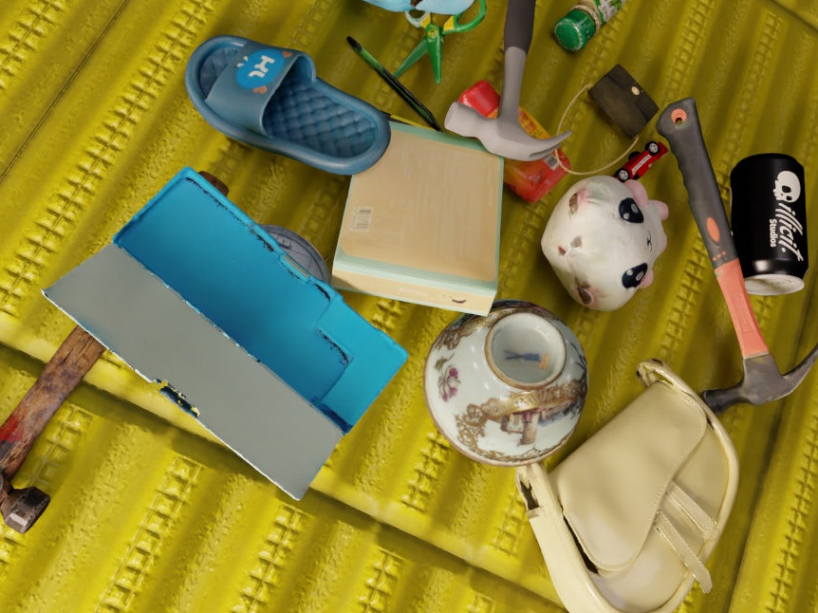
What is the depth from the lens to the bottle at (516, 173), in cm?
90.4
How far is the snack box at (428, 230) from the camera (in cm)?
80.4
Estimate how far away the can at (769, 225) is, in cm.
97.7
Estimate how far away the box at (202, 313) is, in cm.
69.5
